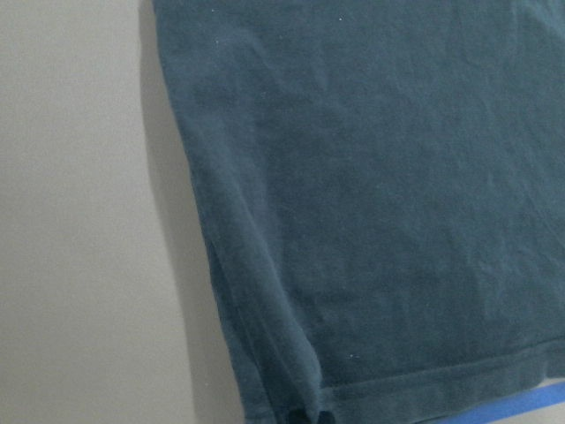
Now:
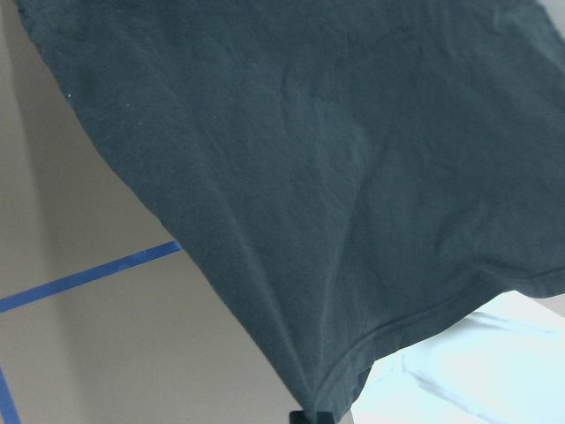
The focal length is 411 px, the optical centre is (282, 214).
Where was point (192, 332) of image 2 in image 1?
out of view
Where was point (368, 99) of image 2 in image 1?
out of view
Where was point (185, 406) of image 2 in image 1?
out of view
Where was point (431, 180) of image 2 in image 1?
out of view
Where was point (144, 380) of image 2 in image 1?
out of view
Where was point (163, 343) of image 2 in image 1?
out of view
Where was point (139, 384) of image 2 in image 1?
out of view
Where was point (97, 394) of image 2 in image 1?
out of view
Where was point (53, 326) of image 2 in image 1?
out of view
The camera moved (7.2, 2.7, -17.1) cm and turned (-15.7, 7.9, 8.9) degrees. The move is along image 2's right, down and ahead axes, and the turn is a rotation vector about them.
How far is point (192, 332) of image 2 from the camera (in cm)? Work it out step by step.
In image 1: out of view, so can't triangulate
Depth: about 35.9 cm
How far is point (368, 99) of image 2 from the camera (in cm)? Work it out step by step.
In image 1: out of view, so can't triangulate
Depth: about 40.4 cm
